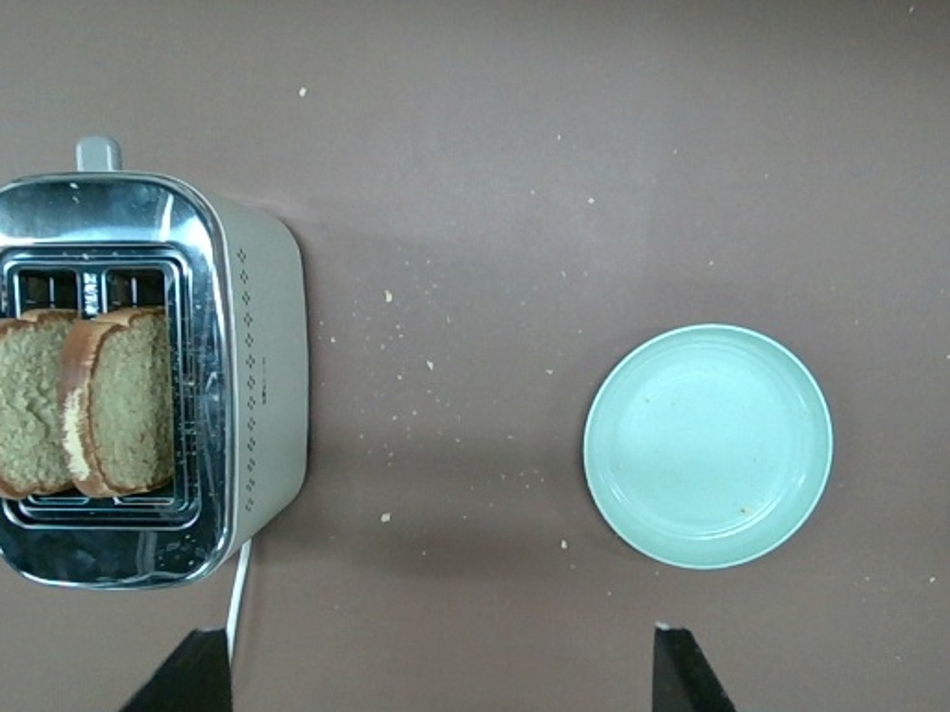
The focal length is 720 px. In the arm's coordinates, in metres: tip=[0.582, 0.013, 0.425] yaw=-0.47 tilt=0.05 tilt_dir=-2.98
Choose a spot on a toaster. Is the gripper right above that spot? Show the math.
Toaster: pixel (97, 239)
Where the gripper would land: (500, 385)
Gap right in the image ~ -0.224 m
Gap up in the image ~ 0.112 m
Image right, in the arm's axes = (cos(yaw), sin(yaw)) = (cos(-0.47), sin(-0.47)) = (0.892, -0.453)
Image up, in the arm's axes = (-sin(yaw), cos(yaw)) = (0.453, 0.892)
Move = gap right * image right + gap up * image up = -0.224 * (0.892, -0.453) + 0.112 * (0.453, 0.892) = (-0.149, 0.201) m
Target = tip + move = (0.582, 0.013) + (-0.149, 0.201) = (0.433, 0.214) m
Length of the move = sqrt((-0.149)**2 + 0.201**2) = 0.250 m
Lined up (within 0.02 m)? 0.250 >= 0.02, so no
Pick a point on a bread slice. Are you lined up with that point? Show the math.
Bread slice: pixel (6, 387)
Where the gripper would land: (500, 385)
Gap right in the image ~ -0.262 m
Gap up in the image ~ 0.032 m
Image right, in the arm's axes = (cos(yaw), sin(yaw)) = (cos(-0.47), sin(-0.47)) = (0.892, -0.453)
Image up, in the arm's axes = (-sin(yaw), cos(yaw)) = (0.453, 0.892)
Move = gap right * image right + gap up * image up = -0.262 * (0.892, -0.453) + 0.032 * (0.453, 0.892) = (-0.219, 0.147) m
Target = tip + move = (0.582, 0.013) + (-0.219, 0.147) = (0.363, 0.160) m
Length of the move = sqrt((-0.219)**2 + 0.147**2) = 0.264 m
Lined up (within 0.02 m)? 0.264 >= 0.02, so no
